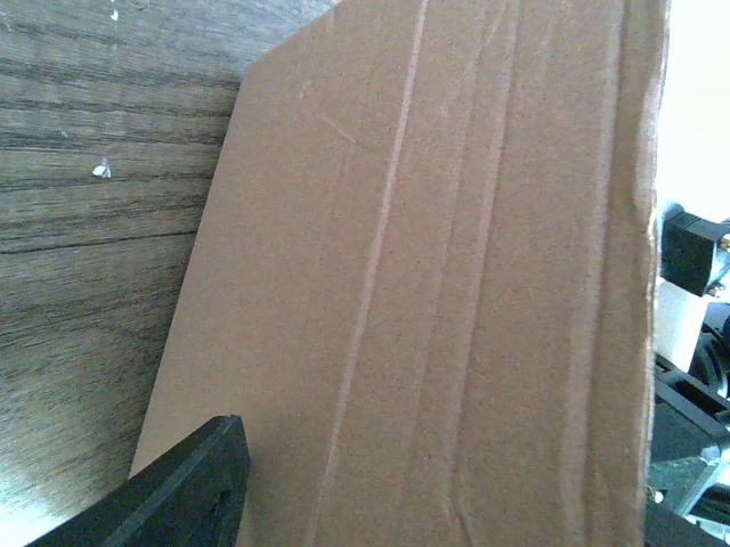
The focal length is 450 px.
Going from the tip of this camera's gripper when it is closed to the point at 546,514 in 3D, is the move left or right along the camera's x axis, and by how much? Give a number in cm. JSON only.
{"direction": "right", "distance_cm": 2.2}

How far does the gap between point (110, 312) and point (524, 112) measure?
132 millimetres

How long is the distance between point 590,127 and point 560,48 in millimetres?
17

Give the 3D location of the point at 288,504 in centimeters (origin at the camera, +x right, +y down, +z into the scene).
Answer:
(-1.6, 4.6, 8.9)

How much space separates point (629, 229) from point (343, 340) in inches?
2.16

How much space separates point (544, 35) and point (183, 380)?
129mm

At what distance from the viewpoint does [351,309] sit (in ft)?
0.305

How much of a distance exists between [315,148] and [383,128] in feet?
0.082

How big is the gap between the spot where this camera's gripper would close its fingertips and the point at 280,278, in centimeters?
4.6

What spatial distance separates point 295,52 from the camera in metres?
0.141

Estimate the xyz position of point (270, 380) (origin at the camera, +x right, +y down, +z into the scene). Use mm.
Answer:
(-23, 24, 105)

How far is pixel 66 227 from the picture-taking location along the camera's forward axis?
0.420ft

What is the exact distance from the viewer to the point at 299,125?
129 mm

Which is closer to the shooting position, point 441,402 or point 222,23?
point 441,402

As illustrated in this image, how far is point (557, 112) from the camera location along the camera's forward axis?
0.073 m

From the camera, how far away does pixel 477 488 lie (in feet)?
0.209

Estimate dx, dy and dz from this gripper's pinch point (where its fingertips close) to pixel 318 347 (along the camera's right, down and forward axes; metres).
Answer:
(-0.012, -0.020, 0.001)

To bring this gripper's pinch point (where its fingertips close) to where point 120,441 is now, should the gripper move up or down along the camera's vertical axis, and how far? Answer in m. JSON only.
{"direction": "down", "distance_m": 0.020}

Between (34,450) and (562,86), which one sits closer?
(562,86)

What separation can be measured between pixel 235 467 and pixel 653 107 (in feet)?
0.311

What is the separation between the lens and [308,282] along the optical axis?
10.6 cm

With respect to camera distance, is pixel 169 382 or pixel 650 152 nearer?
pixel 650 152

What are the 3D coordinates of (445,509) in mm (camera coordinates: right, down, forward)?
(11, 35, 66)

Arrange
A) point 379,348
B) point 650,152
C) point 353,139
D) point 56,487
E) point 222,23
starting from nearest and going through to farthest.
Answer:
point 650,152 → point 379,348 → point 353,139 → point 56,487 → point 222,23

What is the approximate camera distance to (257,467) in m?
0.099

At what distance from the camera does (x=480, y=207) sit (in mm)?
78

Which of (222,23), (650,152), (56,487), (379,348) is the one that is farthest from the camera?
(222,23)
